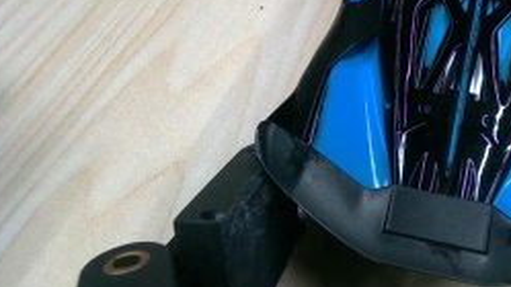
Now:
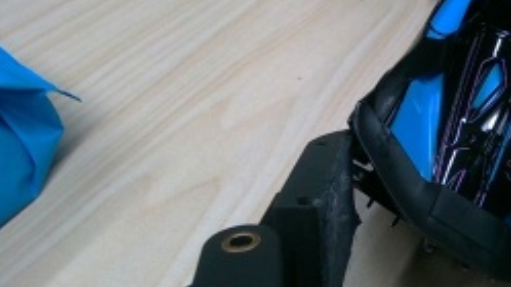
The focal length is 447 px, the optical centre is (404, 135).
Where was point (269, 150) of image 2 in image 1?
[241, 114]
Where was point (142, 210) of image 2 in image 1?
[88, 218]
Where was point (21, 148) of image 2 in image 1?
out of view
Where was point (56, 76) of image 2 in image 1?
out of view
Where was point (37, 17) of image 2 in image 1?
out of view
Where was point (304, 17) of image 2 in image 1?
out of view
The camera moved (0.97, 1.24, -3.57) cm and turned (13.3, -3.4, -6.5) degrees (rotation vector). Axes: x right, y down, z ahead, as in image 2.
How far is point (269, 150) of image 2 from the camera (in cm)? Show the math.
Match in image 1: (241, 114)
Lens distortion: small
Corrected for the turn = (241, 114) rotated by (-13.3, 3.4, 6.5) degrees = (266, 201)
Shift in y = 201 - 150 = 51 px
Pixels from centre = 201 - 135 = 66 px
Depth = (focal length * move down - pixels from centre * move ahead) / shift = (447 * 1.24 - 66 * (-3.57)) / 51 = (554.28 - (-235.62)) / 51 = 789.9 / 51 = 15.5 cm
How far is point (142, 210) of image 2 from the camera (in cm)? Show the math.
Match in image 1: (88, 218)
Lens distortion: small
Corrected for the turn = (88, 218) rotated by (-13.3, 3.4, 6.5) degrees = (95, 289)
Shift in y = 289 - 210 = 79 px
Pixels from centre = 289 - 135 = 154 px
Depth = (focal length * move down - pixels from centre * move ahead) / shift = (447 * 1.24 - 154 * (-3.57)) / 79 = (554.28 - (-549.78)) / 79 = 1104.06 / 79 = 14.0 cm
